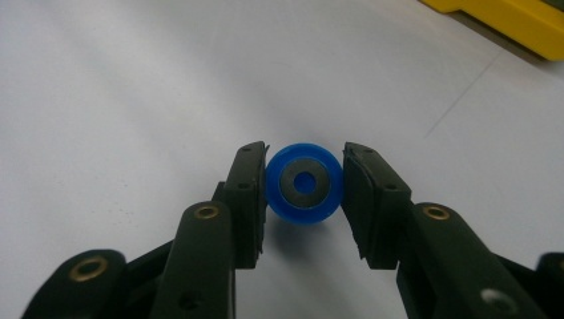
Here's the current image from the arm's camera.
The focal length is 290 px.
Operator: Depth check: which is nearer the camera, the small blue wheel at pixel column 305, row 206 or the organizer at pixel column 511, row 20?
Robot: The nearer one is the small blue wheel.
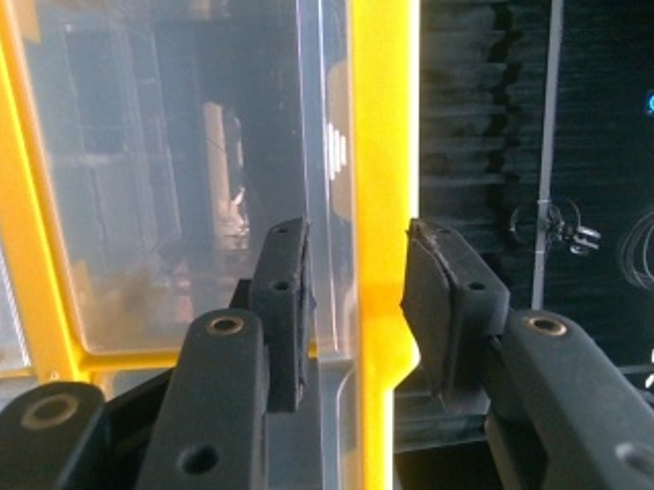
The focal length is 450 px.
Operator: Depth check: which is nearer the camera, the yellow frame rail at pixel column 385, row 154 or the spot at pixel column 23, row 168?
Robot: The nearer one is the spot at pixel column 23, row 168.
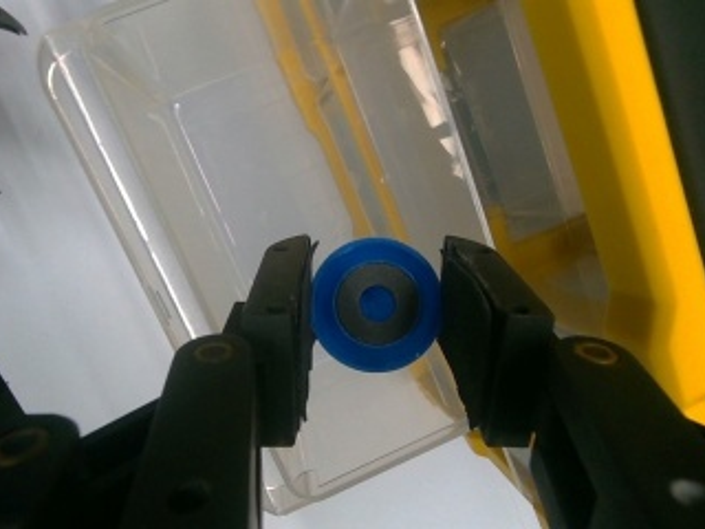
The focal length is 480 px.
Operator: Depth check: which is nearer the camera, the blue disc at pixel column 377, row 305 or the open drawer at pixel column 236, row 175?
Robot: The nearer one is the blue disc.
